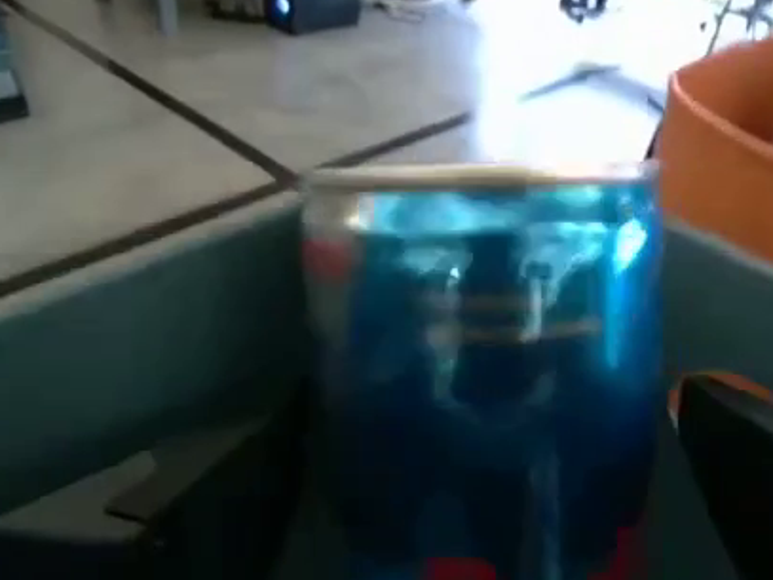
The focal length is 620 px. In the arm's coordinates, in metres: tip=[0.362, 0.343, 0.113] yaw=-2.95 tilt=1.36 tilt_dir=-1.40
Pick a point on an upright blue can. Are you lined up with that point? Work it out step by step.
Upright blue can: at (483, 377)
Going straight down, the gripper lands at: (497, 404)
Gap right in the picture ≈ -0.006 m
Gap up in the picture ≈ -0.014 m, after correcting for the viewing angle (in raw pixels, the point is above the landing spot)
Picture right, in the arm's axes = (cos(yaw), sin(yaw)) = (cos(-2.95), sin(-2.95)) = (-0.982, -0.190)
Picture up, in the arm's axes = (-sin(yaw), cos(yaw)) = (0.190, -0.982)
Move = gap right * picture right + gap up * picture up = -0.006 * (-0.982, -0.190) + (-0.014) * (0.190, -0.982) = (0.003, 0.015) m
Target = tip + move = (0.362, 0.343) + (0.003, 0.015) = (0.365, 0.358) m
Length of the move = sqrt(0.003^2 + 0.015^2) = 0.015 m
Lined up (within 0.02 m)? 0.015 < 0.02, so yes
